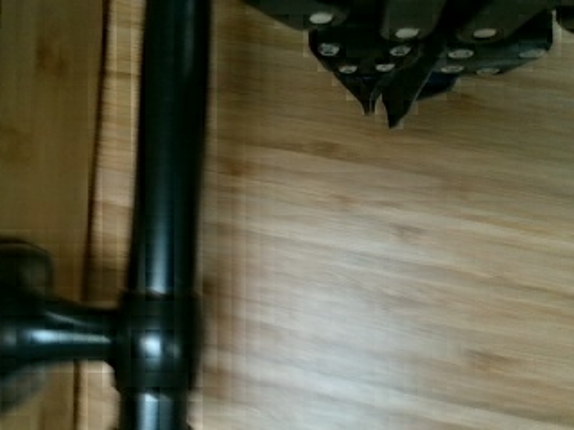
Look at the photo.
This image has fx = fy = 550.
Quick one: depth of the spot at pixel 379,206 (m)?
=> 0.236 metres
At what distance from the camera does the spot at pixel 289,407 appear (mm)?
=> 231 millimetres
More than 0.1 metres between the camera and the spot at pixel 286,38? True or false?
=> true
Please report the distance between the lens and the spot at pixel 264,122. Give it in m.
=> 0.242 metres
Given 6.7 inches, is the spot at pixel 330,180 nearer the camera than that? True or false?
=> false
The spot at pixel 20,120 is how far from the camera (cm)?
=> 18.0 centimetres
